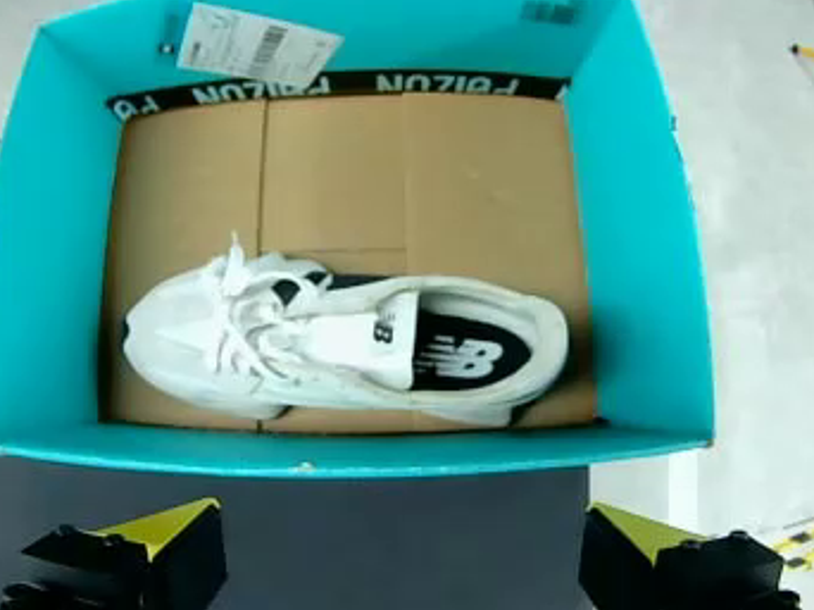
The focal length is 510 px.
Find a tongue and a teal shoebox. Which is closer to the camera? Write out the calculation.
Tongue: pixel (372, 341), depth ≈ 26.3 cm
Teal shoebox: pixel (415, 27), depth ≈ 30.2 cm
Depths: 26.3 < 30.2
Closer: tongue
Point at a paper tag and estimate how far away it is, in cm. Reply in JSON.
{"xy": [236, 44], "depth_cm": 30.5}
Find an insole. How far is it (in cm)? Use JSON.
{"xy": [462, 353], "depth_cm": 32.1}
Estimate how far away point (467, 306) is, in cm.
30.6
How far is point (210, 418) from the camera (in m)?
0.352
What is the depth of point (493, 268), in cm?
37.5
